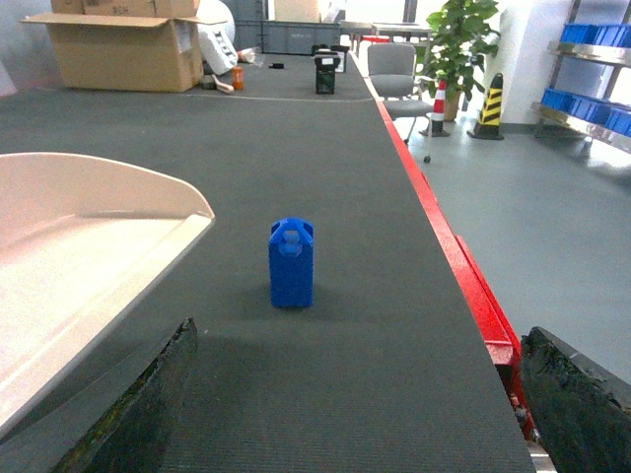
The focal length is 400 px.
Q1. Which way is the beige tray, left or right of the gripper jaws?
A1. Left

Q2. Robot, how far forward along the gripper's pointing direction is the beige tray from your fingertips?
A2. 215 mm

